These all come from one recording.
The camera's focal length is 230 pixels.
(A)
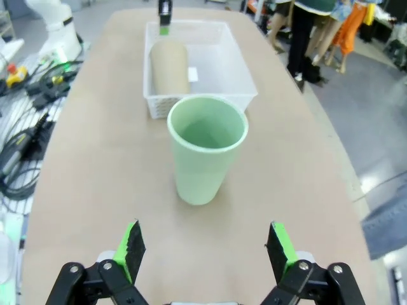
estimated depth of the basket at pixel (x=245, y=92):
45.9 centimetres.
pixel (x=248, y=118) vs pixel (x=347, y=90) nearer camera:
Pixel (x=248, y=118).
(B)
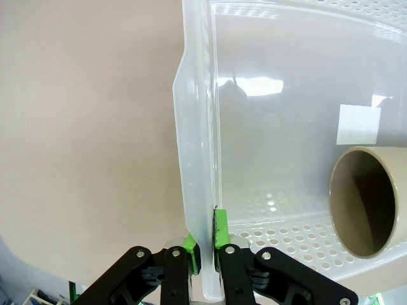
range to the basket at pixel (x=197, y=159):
10.3 centimetres.
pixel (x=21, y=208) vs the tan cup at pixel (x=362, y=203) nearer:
The tan cup at pixel (x=362, y=203).
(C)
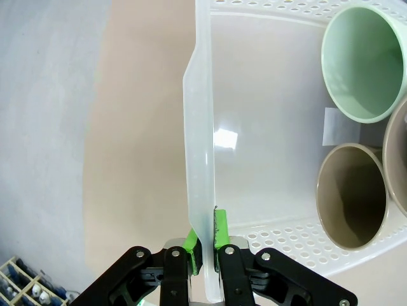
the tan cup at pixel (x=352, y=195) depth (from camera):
18.6 centimetres.
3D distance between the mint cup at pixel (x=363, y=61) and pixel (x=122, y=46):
26.4 centimetres.
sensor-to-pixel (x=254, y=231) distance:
22.3 centimetres.
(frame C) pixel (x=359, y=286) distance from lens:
27.5 centimetres.
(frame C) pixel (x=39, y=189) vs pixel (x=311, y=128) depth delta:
136.9 centimetres.
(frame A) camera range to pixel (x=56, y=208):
32.4 centimetres.
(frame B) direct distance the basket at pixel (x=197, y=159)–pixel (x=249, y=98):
10.4 centimetres.
